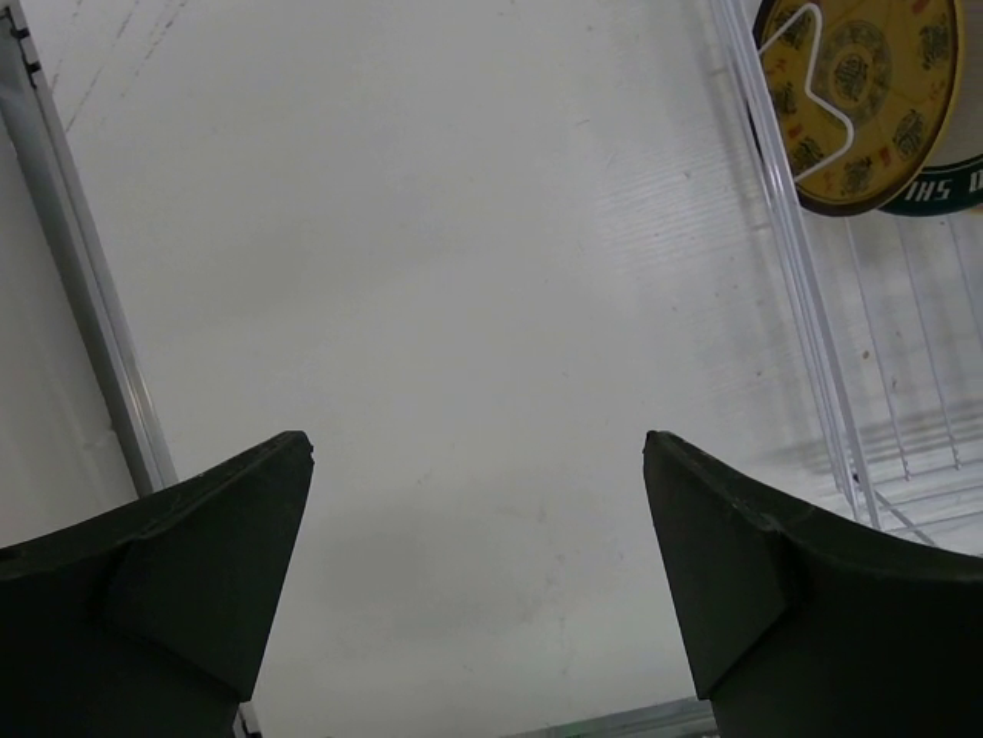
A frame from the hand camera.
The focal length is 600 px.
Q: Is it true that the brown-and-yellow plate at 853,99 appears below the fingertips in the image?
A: no
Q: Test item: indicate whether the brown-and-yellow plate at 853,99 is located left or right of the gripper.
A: right
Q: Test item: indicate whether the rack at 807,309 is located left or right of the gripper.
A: right
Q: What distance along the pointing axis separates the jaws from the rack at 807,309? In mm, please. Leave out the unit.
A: 211
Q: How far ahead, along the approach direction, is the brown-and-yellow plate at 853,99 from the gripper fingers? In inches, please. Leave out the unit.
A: 9.7
